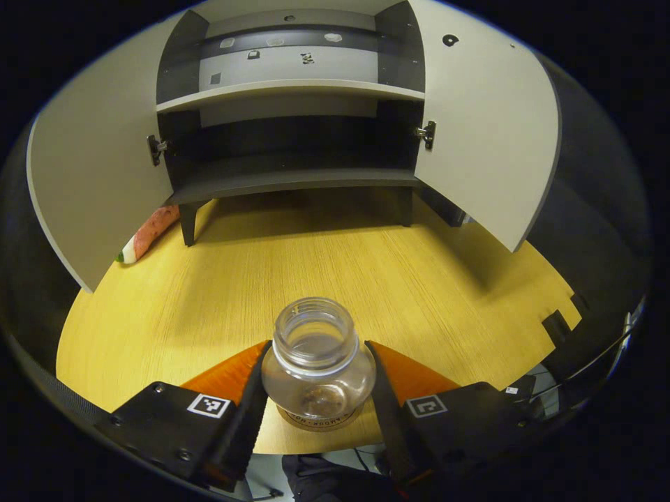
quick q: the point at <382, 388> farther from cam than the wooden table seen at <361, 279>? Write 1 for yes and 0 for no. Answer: 0
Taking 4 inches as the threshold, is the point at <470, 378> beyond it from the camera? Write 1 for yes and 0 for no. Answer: 1
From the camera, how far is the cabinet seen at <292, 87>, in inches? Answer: 9.7 inches
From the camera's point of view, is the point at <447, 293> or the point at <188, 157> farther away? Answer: The point at <188, 157>
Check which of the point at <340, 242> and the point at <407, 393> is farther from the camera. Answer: The point at <340, 242>
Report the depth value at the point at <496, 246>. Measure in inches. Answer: 14.8 inches
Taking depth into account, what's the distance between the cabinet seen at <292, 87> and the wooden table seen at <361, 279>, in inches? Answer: 13.7 inches
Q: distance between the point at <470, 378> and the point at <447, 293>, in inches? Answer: 5.6 inches
